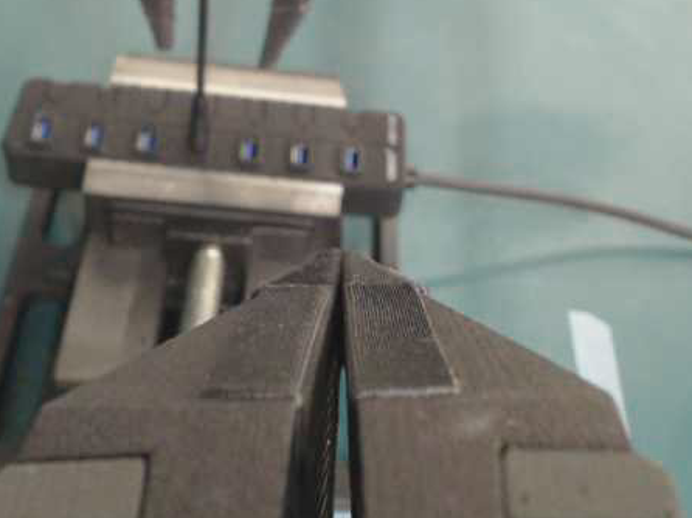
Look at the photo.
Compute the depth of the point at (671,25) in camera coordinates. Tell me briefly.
Roughly 22.1 in.
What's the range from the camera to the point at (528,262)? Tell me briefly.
It's about 17.5 in away.
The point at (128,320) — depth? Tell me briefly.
Looks like 14.9 in.
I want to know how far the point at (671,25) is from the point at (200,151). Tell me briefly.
12.3 in
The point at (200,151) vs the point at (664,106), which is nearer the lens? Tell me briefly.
The point at (200,151), it seems.
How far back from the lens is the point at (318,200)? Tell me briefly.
Close to 15.2 in.
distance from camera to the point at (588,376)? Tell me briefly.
Close to 16.3 in.
